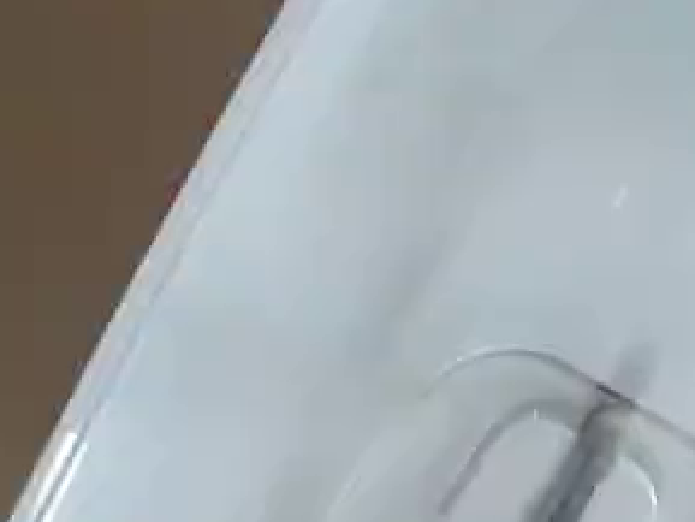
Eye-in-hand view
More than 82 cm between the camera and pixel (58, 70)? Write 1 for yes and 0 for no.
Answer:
0
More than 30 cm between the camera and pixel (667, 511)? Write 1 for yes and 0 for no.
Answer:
0
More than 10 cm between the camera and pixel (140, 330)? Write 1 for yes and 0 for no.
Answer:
1
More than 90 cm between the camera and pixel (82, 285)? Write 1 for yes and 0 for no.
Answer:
0
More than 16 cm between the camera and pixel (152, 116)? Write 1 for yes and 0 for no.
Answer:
1
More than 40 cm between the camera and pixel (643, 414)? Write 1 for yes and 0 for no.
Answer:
0
